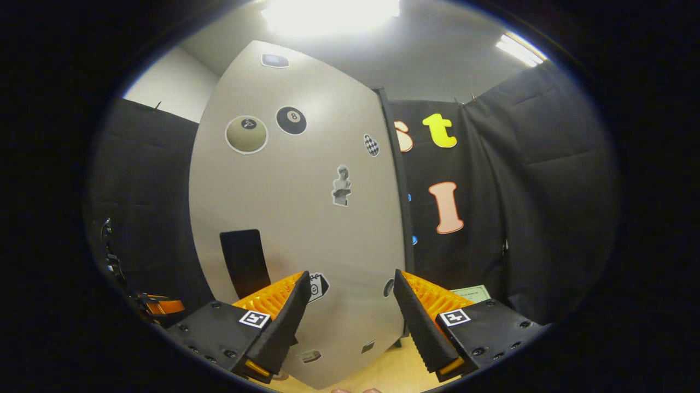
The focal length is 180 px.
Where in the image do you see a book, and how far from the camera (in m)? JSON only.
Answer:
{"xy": [470, 293], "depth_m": 0.481}

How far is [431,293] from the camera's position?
97 mm

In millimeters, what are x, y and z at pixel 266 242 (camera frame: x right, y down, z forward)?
(-84, 48, 157)

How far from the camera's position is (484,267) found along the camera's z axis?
68.9 cm

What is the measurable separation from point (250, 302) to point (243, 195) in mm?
110

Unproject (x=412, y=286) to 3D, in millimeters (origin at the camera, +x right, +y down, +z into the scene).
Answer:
(47, 73, 112)

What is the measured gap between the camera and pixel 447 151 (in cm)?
87.9

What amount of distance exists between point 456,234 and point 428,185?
339mm

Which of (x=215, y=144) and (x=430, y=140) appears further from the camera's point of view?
(x=430, y=140)

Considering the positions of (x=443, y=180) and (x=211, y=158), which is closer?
(x=211, y=158)

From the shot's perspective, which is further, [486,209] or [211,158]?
[486,209]

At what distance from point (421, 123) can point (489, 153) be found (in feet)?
1.56

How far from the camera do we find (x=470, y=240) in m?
0.77

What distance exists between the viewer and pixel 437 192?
83.8 cm

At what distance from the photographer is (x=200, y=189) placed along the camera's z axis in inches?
4.47

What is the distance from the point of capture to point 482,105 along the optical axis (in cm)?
74.0

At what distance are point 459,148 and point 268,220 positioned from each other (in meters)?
1.11

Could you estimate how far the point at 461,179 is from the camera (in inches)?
33.32
